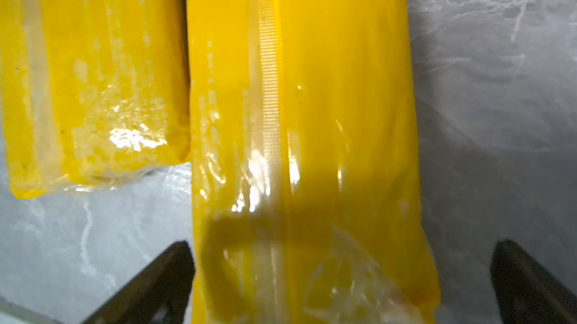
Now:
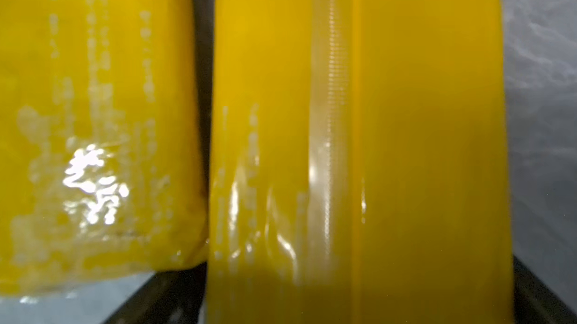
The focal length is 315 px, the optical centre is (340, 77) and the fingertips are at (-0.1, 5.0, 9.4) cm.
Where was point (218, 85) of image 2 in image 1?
[189, 27]
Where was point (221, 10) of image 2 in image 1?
out of view
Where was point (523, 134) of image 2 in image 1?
[425, 48]
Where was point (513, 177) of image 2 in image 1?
[417, 83]
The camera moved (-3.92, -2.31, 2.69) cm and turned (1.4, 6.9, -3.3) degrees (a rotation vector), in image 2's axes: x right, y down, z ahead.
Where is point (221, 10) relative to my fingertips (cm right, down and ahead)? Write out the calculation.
Match in image 1: out of view, so can't triangulate
Depth by eye ≈ 7.6 cm
Right of the camera = (x - centre x) * depth / focal length = (221 - 340) * 7.6 / 315 = -2.9 cm
Down from the camera = (y - centre y) * depth / focal length = (10 - 77) * 7.6 / 315 = -1.6 cm
Offset = (right, down, depth) - fingertips = (-2.9, -1.6, 7.6) - (-0.1, 5.0, 9.4) = (-2.8, -6.6, -1.8) cm
Is that point where the fingertips would close? no
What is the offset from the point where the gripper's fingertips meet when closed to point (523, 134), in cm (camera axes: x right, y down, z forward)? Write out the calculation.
Match in image 1: (425, 48)
Lens distortion: small
Without the rotation = (425, 48) rotated by (-1.4, -6.9, 3.3) degrees = (387, 60)
Parallax in x = 387 - 523 = -136 px
Pixels from centre = 387 - 340 = 47 px
Depth = (focal length * move right - pixels from centre * move ahead) / parallax = (315 * (-3.92) - 47 * 2.69) / (-136) = (-1234.8 - 126.43) / (-136) = -1361.23 / (-136) = 10.0 cm
Right of the camera = (x - centre x) * depth / focal length = (523 - 340) * 10.0 / 315 = 5.8 cm
Down from the camera = (y - centre y) * depth / focal length = (134 - 77) * 10.0 / 315 = 1.8 cm
Offset = (right, down, depth) - fingertips = (5.8, 1.8, 10.0) - (-0.1, 5.0, 9.4) = (5.9, -3.2, 0.6) cm
Is that point where the fingertips would close? no
